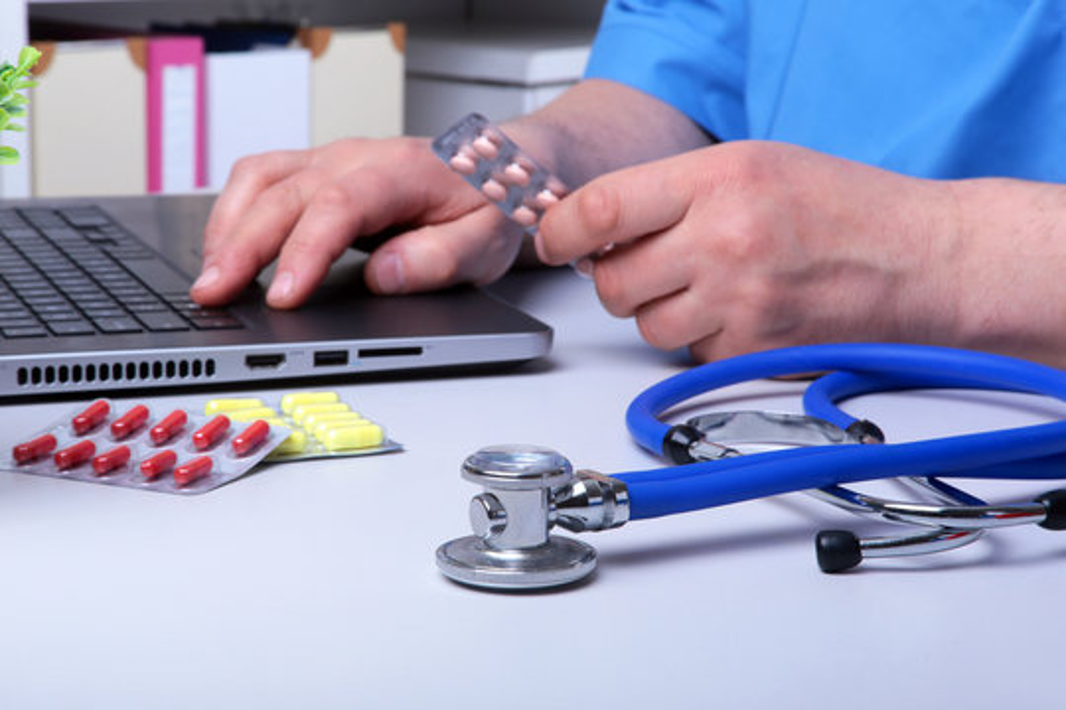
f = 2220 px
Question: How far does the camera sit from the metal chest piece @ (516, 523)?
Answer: around 0.77 metres

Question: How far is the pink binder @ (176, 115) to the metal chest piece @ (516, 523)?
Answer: around 1.47 metres

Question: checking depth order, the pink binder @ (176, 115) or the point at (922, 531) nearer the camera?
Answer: the point at (922, 531)

